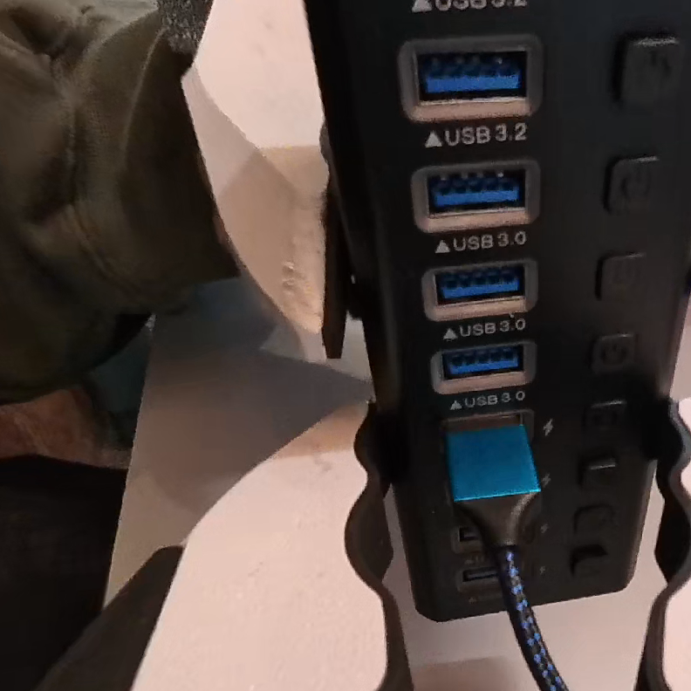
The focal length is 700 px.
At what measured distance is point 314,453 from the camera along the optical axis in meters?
0.11

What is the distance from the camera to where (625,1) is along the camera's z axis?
0.08 m

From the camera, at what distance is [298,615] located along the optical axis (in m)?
0.08

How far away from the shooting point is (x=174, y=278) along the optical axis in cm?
25.2

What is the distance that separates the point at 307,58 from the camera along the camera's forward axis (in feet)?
0.44

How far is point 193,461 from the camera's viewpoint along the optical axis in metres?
0.26

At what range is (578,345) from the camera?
10.6 centimetres

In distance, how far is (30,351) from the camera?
277 millimetres

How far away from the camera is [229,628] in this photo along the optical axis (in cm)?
8.1
